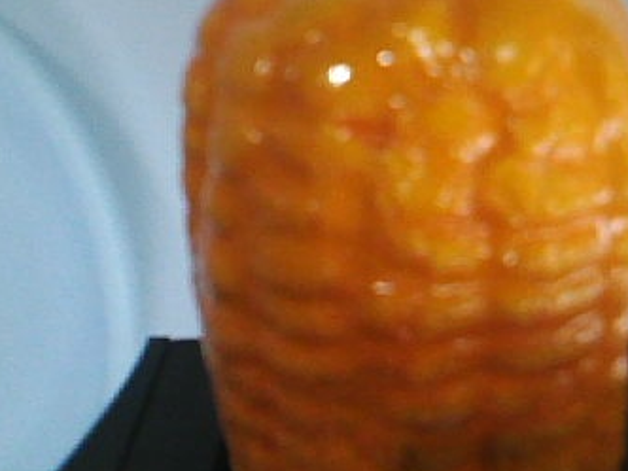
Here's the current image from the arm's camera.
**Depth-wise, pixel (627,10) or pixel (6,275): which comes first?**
pixel (627,10)

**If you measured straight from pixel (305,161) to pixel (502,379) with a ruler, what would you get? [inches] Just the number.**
1.0

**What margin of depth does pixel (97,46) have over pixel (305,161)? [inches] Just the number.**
6.4

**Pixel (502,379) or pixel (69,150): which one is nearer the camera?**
pixel (502,379)

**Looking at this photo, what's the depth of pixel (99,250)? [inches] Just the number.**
10.1

